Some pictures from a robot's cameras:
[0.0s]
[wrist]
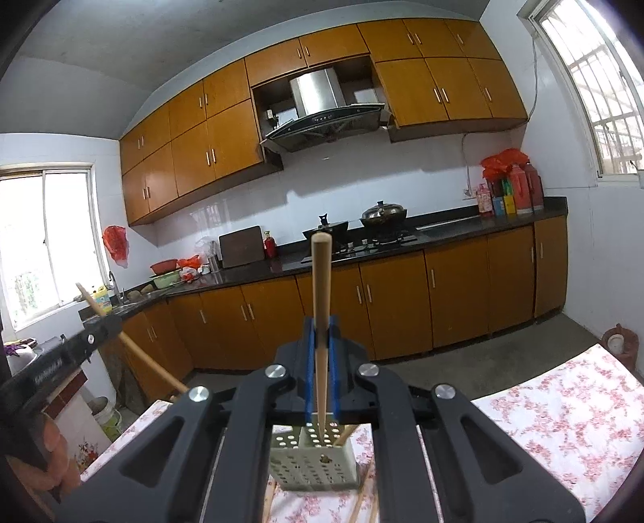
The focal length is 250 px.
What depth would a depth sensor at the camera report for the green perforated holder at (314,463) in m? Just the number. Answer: 0.24
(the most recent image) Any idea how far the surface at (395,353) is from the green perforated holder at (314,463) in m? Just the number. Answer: 1.36
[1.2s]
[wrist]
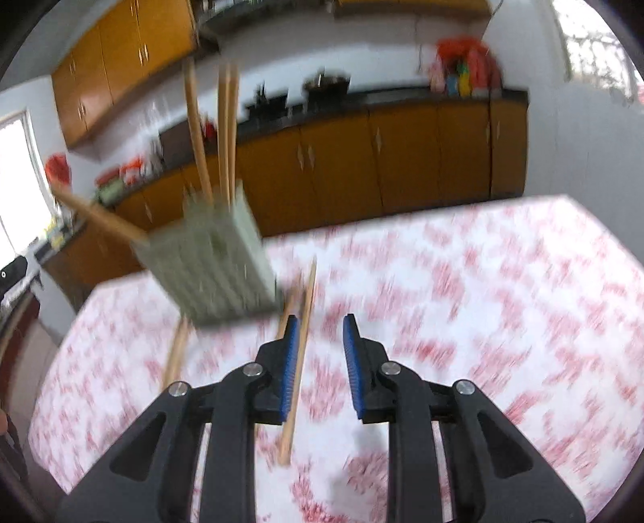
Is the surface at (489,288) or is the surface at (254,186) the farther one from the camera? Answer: surface at (254,186)
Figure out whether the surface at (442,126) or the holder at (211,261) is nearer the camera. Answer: holder at (211,261)
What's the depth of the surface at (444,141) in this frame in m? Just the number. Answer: 1.19
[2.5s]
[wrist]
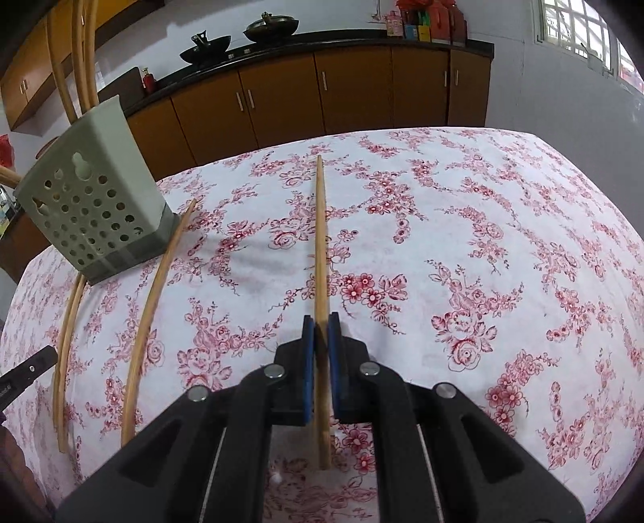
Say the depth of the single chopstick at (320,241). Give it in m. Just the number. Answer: 0.17
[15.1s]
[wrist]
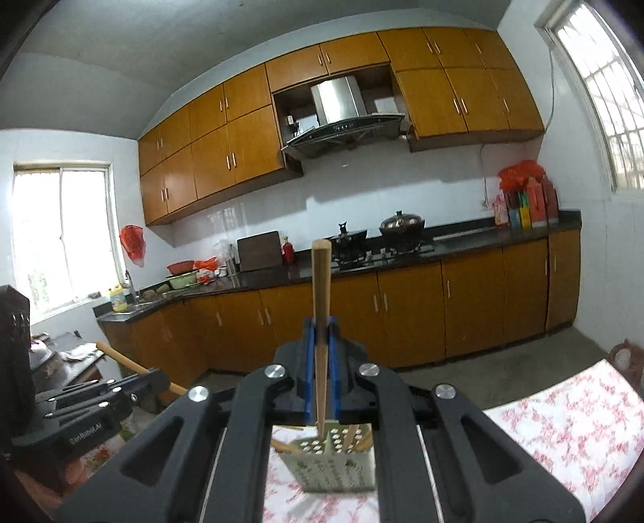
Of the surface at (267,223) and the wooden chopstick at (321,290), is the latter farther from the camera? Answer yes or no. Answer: no
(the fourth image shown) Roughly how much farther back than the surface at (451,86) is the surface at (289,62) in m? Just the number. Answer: 0.22
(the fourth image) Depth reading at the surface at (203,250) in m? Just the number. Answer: 2.33
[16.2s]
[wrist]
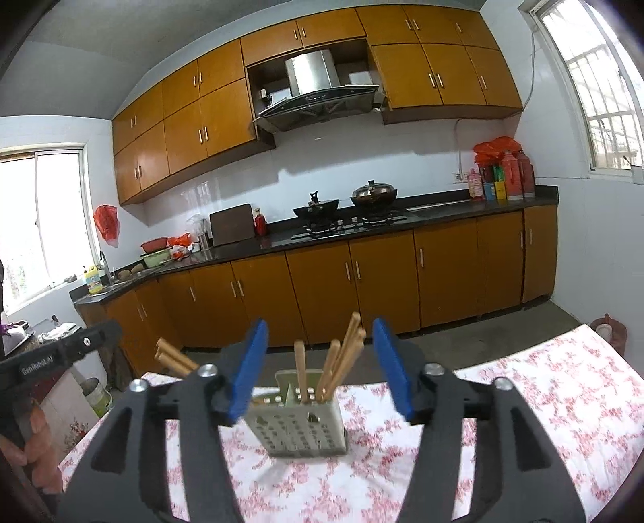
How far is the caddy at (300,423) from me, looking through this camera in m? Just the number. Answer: 0.27
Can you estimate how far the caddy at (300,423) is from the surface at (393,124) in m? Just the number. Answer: 1.99
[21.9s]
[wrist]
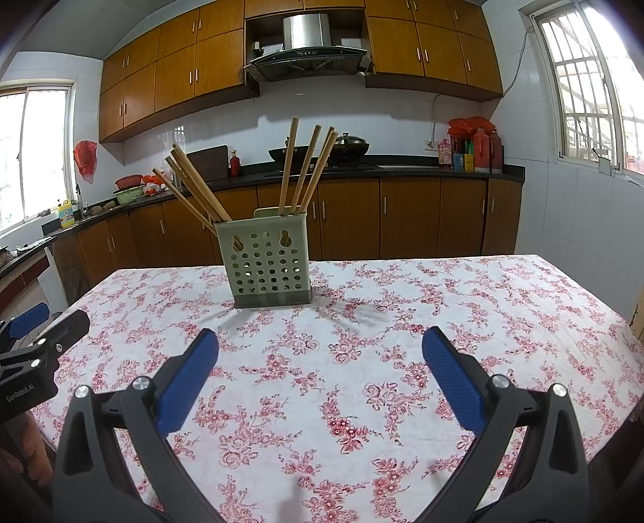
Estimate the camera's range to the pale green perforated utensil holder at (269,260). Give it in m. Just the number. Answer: 0.36
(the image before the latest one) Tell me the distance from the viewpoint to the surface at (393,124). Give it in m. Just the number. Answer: 1.67
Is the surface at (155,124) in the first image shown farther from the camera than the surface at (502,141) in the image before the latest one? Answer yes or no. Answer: yes
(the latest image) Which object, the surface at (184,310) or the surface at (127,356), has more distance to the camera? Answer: surface at (184,310)
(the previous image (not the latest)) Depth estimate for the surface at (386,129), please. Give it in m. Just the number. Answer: 1.69
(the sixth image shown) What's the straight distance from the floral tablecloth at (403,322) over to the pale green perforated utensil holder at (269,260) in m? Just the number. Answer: 0.21
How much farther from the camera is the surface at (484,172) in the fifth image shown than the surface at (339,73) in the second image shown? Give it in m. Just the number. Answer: 0.38
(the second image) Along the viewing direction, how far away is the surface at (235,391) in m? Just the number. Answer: 0.07
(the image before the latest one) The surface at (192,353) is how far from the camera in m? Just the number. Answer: 1.83
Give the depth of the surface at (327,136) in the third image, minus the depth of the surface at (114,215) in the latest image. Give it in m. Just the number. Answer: -1.06
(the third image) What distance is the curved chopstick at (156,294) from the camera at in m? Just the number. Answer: 0.16
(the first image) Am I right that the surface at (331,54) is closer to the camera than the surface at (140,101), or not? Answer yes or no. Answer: yes
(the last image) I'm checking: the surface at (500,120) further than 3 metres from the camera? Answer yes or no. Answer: no
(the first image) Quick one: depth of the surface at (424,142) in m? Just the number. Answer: 1.67
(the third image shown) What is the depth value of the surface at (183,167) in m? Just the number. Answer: 1.20
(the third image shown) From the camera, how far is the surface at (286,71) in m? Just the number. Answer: 0.95
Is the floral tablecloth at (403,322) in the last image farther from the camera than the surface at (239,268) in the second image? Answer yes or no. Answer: yes
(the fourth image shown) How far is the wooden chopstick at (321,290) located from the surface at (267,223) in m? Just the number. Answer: 2.09
